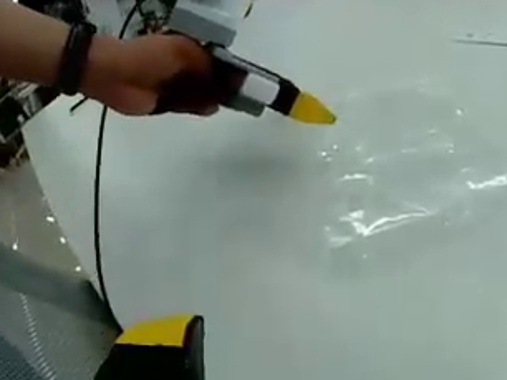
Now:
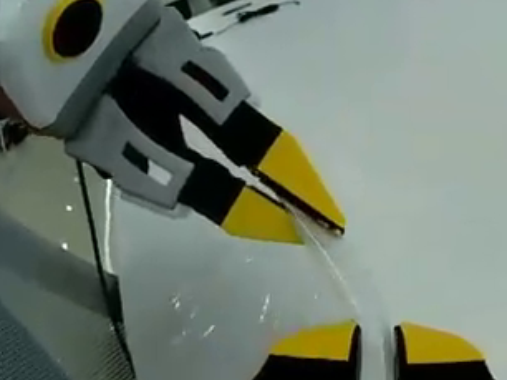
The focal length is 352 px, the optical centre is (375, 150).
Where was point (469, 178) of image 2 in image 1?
[352, 108]
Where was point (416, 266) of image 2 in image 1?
[332, 163]
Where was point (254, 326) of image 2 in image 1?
[223, 243]
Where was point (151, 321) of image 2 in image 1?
[132, 283]
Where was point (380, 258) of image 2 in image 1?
[303, 168]
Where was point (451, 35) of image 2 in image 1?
[312, 34]
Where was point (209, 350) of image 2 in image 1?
[192, 276]
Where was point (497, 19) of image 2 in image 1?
[348, 14]
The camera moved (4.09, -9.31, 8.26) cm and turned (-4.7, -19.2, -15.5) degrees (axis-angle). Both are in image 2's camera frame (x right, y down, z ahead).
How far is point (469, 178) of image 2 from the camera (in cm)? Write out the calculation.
Same point in image 1: (352, 108)
Lens distortion: small
With the camera's turn undone = (352, 108) rotated by (4.7, 19.2, 15.5) degrees = (489, 88)
Shift in y = 88 - 178 = -90 px
Pixels from centre = 88 - 150 = -62 px
Depth = (focal length × move down - pixels from centre × move ahead) / shift = (352 × (-9.31) - (-62) × 8.26) / (-90) = (-3277.12 - (-512.12)) / (-90) = -2765 / (-90) = 30.7 cm
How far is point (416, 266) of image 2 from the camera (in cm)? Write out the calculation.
Same point in image 1: (332, 163)
Lens distortion: small
With the camera's turn undone = (332, 163) rotated by (4.7, 19.2, 15.5) degrees = (452, 138)
Shift in y = 138 - 266 = -128 px
Pixels from centre = 138 - 150 = -12 px
Depth = (focal length × move down - pixels from centre × move ahead) / shift = (352 × (-9.31) - (-12) × 8.26) / (-128) = (-3277.12 - (-99.12)) / (-128) = -3178 / (-128) = 24.8 cm
